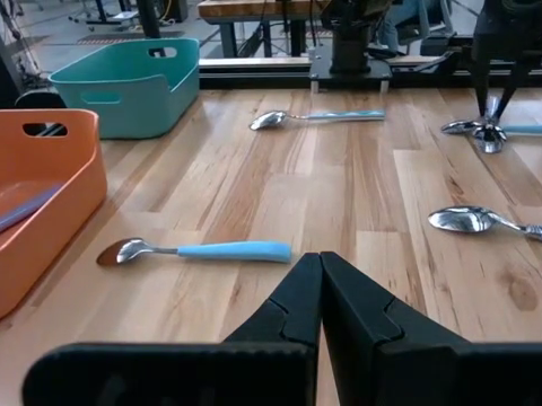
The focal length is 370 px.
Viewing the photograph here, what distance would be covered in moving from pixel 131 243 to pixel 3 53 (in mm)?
3483

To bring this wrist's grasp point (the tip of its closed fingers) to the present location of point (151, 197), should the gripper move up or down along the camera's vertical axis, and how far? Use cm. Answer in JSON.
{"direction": "up", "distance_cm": 2.5}

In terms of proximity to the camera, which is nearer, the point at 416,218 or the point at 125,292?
the point at 125,292

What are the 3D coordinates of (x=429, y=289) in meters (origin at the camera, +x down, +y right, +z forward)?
(0.060, 0.109, 0.246)

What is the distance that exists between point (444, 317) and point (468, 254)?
2.64 inches

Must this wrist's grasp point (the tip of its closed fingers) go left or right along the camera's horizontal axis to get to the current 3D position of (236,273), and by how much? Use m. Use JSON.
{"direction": "left", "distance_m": 0.041}

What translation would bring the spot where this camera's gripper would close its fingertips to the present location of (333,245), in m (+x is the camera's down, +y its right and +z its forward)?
(0.014, 0.034, 0.181)

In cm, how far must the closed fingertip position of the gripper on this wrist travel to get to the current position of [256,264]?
17.4

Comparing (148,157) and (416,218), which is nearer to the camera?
(416,218)

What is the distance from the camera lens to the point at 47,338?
239mm

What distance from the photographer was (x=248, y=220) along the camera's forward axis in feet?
1.06

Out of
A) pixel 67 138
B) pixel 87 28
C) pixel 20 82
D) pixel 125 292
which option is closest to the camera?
pixel 125 292

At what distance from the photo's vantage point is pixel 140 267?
28.6 centimetres

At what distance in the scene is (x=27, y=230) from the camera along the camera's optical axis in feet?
0.84

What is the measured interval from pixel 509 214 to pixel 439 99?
0.27 metres

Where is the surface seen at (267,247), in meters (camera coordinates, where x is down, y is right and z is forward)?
(0.034, -0.003, 0.276)

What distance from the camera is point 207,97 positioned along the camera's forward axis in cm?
58.4

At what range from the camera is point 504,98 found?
418 millimetres

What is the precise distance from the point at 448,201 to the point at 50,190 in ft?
1.26

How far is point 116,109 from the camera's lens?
1.457 feet

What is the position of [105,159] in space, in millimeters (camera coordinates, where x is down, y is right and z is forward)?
(-51, -192, 435)

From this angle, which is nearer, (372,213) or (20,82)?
(372,213)

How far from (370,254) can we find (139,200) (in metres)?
0.23

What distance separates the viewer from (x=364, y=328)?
6.4 cm

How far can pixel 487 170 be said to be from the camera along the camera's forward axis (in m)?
0.36

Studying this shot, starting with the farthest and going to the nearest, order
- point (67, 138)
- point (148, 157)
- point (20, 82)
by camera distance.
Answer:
point (20, 82) → point (148, 157) → point (67, 138)

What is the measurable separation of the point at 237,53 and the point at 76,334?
1.61 metres
